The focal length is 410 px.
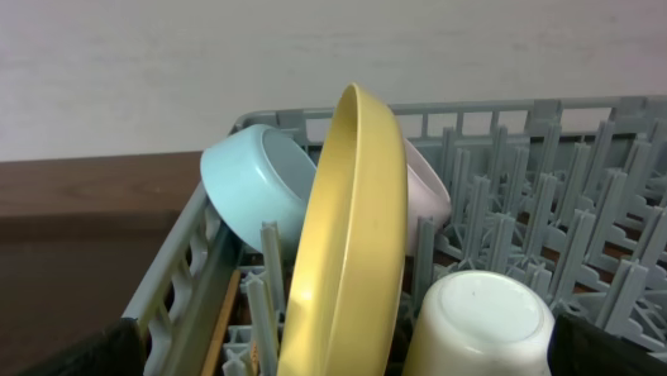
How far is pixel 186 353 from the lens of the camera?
9.32 inches

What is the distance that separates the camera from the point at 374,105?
15.3cm

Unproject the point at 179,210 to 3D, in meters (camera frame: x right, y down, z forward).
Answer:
(-0.170, 0.025, 0.454)

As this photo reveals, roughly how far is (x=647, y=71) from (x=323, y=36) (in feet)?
1.537

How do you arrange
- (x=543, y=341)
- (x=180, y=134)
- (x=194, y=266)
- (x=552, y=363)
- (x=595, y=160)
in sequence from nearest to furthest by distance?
(x=552, y=363), (x=543, y=341), (x=194, y=266), (x=595, y=160), (x=180, y=134)

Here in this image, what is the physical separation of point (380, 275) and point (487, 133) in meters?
0.400

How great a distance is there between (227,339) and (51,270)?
0.214 metres

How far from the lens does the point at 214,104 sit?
57.8cm

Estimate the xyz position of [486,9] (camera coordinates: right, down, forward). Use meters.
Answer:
(0.200, -0.233, 0.539)

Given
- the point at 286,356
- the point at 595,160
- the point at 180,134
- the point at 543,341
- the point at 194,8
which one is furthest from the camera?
the point at 180,134

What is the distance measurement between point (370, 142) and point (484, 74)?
0.512 meters

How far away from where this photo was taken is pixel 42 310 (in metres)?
0.338

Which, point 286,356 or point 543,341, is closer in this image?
point 543,341

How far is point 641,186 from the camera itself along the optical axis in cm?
42.5

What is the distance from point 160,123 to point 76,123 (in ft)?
0.386

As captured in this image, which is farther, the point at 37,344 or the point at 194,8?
the point at 194,8

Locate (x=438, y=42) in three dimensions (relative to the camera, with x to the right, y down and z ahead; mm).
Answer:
(141, -195, 555)

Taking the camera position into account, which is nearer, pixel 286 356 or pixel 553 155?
pixel 286 356

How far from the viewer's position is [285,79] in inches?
22.28

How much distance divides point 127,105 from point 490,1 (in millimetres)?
507

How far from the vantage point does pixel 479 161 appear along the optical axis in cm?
46.5

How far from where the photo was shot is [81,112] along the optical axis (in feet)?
1.893

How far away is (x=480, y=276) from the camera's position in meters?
0.196
